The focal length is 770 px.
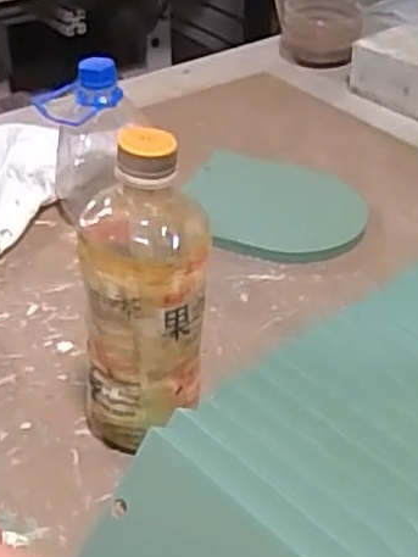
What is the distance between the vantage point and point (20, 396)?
52.7 cm

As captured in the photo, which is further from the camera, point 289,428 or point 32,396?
point 32,396

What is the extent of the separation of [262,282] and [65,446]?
226mm

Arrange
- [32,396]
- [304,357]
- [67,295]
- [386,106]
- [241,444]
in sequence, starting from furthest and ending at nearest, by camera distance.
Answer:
[386,106] → [67,295] → [32,396] → [304,357] → [241,444]

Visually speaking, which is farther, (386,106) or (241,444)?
(386,106)

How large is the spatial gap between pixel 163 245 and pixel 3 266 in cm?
30.2

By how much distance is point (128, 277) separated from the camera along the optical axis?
0.398 metres

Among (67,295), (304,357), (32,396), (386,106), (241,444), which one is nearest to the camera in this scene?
(241,444)

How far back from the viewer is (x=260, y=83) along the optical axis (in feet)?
3.180

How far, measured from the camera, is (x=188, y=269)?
0.403 metres

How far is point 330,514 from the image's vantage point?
0.301m

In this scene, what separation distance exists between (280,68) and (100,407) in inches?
26.35

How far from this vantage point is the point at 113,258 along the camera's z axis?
39.6cm

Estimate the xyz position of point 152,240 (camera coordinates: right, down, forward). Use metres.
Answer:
(-0.029, -0.018, 0.396)

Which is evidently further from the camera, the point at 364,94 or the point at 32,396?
the point at 364,94

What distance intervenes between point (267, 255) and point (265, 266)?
0.038 feet

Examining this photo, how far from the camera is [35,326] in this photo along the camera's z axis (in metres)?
0.592

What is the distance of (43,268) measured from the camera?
66.0 cm

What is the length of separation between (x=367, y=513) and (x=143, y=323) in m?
0.168

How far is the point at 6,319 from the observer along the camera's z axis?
23.51 inches

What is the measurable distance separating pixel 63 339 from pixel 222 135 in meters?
0.408

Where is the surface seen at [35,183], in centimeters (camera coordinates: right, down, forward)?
(-16.6, -8.9, 75.2)

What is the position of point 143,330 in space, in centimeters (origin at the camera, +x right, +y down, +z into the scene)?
(-3.6, 2.9, 42.0)
